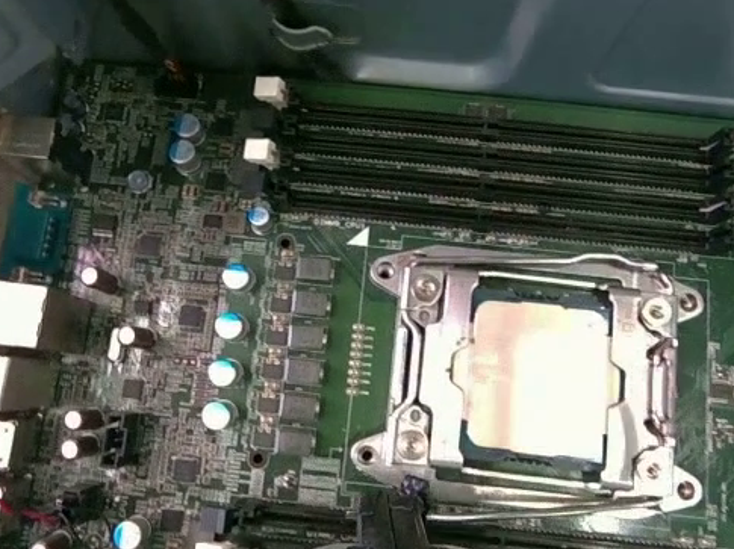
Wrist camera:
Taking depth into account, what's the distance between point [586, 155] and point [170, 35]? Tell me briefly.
Estimated: 0.137 m.

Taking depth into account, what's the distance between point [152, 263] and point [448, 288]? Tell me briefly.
Estimated: 0.093 m.

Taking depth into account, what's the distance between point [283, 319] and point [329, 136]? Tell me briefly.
Estimated: 0.060 m.

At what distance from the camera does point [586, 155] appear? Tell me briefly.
Roughly 0.196 m from the viewpoint.

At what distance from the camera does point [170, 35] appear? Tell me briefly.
It's roughly 0.183 m from the lens.

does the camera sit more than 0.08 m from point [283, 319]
Yes.

